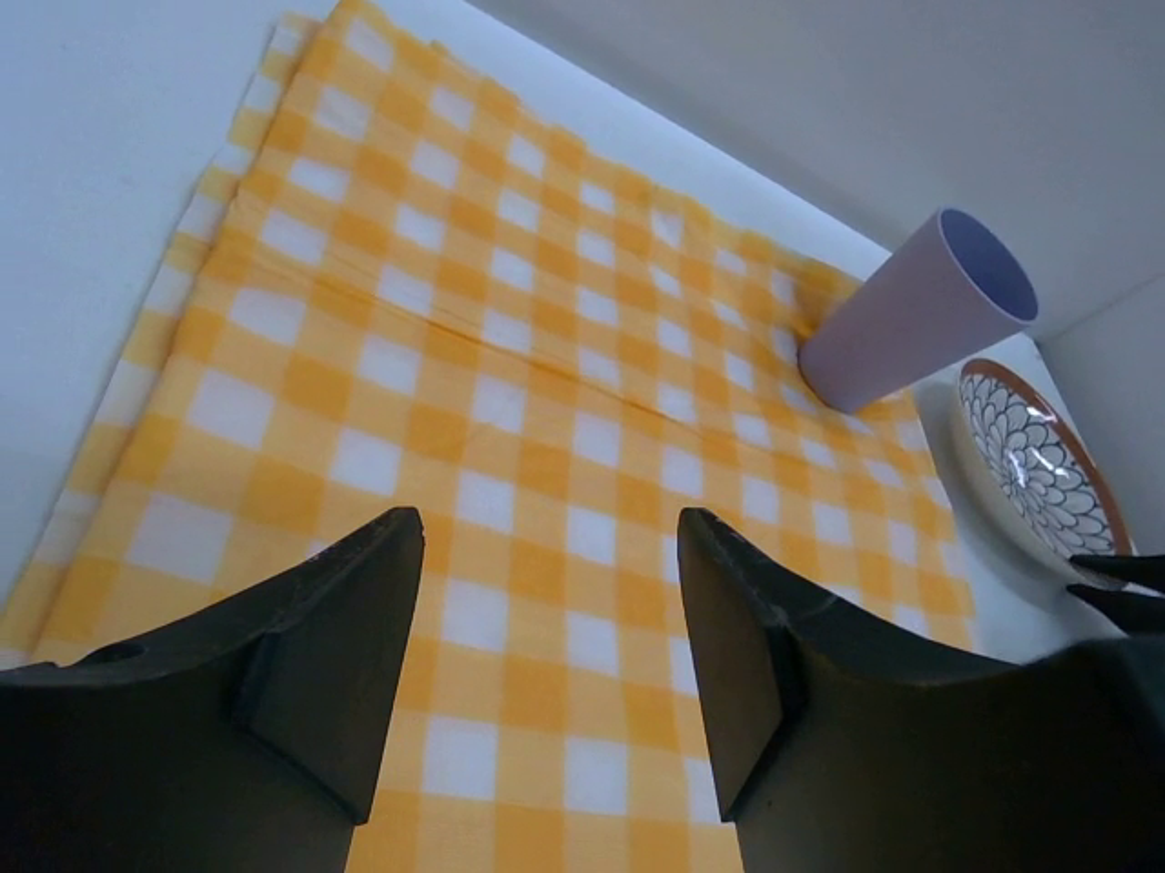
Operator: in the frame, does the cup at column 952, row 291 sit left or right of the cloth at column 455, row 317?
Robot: right
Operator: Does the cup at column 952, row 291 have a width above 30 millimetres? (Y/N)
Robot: Y
